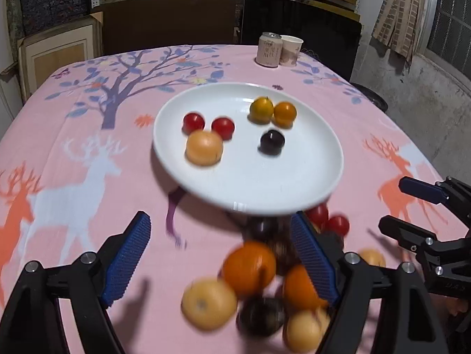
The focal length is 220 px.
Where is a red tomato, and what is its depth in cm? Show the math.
Position in the image: (222, 126)
Endpoints: (214, 119), (232, 134)
Apparent size = √((232 − 214)² + (134 − 119)²) = 23 px
Real size ≈ 3.0 cm
Depth = focal length × real size / apparent size = 220 × 3.0 / 23 = 28.7 cm
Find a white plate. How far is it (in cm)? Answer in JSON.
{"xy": [249, 181], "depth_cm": 24.8}
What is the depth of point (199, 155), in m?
0.247
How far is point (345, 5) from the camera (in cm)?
115.1
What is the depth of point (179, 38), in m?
1.162
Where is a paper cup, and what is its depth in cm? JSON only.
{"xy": [292, 43], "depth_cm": 50.9}
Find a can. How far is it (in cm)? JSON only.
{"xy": [270, 43], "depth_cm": 49.4}
